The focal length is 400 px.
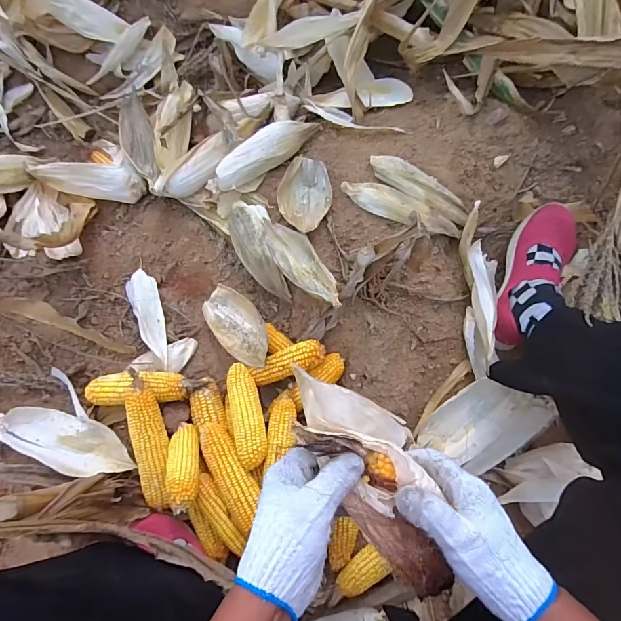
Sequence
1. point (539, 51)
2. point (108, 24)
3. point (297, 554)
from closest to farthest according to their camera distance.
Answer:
point (297, 554) → point (539, 51) → point (108, 24)

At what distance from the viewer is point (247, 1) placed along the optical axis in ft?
3.277

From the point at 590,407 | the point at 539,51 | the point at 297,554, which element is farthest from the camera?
the point at 539,51

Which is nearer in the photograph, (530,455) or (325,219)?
(530,455)

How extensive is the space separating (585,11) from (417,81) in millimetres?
416

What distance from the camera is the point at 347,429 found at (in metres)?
0.334

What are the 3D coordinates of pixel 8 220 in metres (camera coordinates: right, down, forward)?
(-0.582, -0.173, 0.766)

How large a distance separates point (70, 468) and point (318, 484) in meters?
0.489

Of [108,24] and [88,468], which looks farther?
[108,24]

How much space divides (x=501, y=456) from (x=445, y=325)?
0.722 ft

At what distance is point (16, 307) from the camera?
700 mm

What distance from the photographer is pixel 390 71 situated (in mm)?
999

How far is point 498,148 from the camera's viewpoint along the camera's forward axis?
0.739m

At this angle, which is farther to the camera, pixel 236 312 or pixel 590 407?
pixel 236 312

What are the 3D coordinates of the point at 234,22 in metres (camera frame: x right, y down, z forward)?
(-0.182, -0.686, 0.948)

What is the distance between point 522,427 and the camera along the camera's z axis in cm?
60.0

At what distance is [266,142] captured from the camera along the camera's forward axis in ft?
2.470

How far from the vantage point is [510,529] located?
12.34 inches

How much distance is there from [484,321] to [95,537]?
2.049 ft

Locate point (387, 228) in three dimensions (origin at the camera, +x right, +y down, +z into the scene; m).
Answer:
(0.139, -0.148, 0.717)

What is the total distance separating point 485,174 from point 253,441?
0.620 meters

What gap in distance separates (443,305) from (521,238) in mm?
175

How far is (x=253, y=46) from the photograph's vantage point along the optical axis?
2.901 feet
